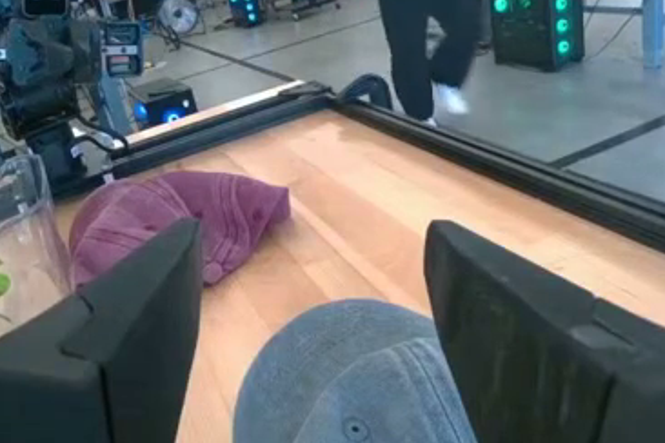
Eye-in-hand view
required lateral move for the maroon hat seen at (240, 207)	Left
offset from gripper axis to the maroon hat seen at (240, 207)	2.5 cm left, then 15.6 cm down
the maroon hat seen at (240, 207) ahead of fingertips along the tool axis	36.8 cm
